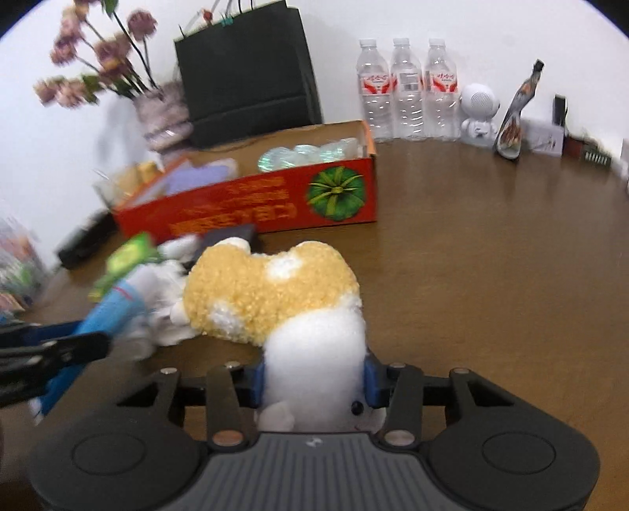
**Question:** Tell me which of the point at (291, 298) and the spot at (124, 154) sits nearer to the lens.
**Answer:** point at (291, 298)

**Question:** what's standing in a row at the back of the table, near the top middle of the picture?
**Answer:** those are three clear plastic bottles with red and white labels.

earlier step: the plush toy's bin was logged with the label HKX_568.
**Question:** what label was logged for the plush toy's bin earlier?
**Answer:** the bin was logged with the label HKX_568.

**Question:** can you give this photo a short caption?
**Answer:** a robot gripper holds a fluffy yellow and white plush toy over a cluttered brown table.

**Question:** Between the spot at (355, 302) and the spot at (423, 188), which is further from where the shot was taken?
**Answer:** spot at (423, 188)

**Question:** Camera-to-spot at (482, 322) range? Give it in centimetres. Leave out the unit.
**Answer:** 17.6

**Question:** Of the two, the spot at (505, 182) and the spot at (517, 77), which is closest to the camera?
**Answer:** spot at (505, 182)

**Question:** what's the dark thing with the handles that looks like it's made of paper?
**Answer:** a black gift or shopping bag

